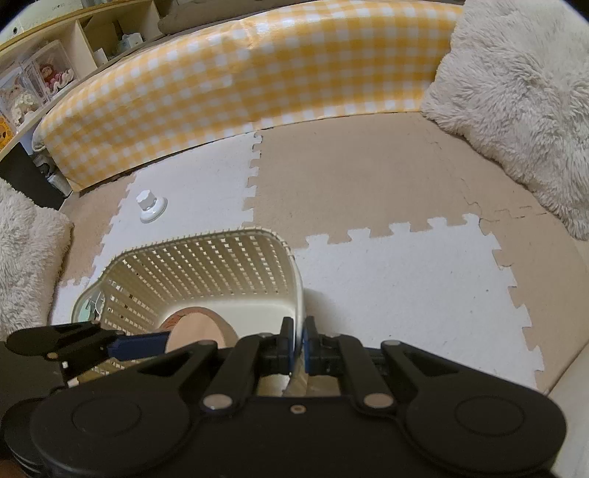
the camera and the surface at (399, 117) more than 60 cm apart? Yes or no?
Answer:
no
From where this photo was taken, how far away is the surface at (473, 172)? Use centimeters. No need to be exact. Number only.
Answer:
33
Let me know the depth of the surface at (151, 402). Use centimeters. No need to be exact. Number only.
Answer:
5
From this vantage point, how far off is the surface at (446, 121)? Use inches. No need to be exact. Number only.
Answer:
15
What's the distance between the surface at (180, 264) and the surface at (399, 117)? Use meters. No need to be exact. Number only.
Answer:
0.45
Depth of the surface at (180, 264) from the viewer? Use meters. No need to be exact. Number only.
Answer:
0.24
